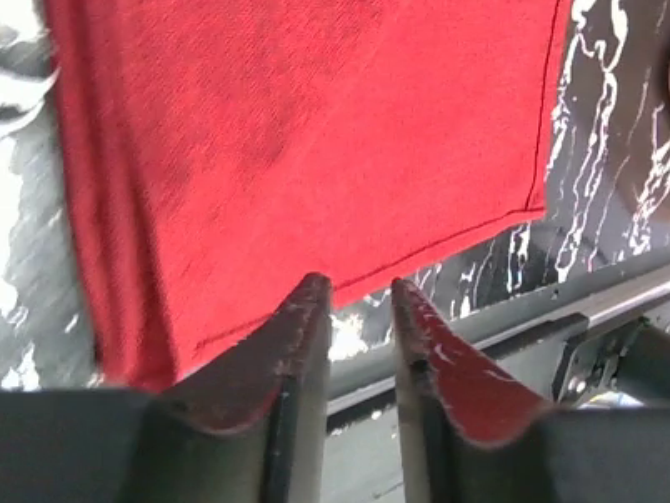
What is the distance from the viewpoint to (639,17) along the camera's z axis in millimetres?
375

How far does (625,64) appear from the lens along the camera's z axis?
0.387 meters

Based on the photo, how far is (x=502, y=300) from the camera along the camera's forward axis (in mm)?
399

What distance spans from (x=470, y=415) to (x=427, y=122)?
8.95 inches

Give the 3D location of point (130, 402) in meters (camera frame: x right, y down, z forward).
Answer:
(-0.012, 0.009, 0.041)

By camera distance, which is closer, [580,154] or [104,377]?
[104,377]

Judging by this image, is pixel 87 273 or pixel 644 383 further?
pixel 644 383

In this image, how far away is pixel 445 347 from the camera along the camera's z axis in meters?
0.099

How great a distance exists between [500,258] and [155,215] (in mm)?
228

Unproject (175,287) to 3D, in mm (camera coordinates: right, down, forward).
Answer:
(-55, 12, 229)

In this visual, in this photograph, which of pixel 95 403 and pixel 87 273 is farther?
pixel 87 273

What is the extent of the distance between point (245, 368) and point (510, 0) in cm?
25.5

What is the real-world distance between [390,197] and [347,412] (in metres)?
0.122

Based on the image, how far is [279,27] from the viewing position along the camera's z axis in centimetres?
21.4

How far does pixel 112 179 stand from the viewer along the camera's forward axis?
0.660 ft

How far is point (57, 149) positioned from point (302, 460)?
13.6 cm

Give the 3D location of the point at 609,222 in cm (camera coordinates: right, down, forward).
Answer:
(19.7, -2.1, 45.6)

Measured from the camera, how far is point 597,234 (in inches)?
17.75

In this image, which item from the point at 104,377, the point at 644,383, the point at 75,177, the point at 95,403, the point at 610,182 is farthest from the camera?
the point at 644,383

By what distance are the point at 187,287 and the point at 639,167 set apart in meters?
0.358

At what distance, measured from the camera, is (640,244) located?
1.675ft

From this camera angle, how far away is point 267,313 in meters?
0.269

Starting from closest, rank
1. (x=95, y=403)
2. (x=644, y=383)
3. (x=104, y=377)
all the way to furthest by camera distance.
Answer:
1. (x=95, y=403)
2. (x=104, y=377)
3. (x=644, y=383)
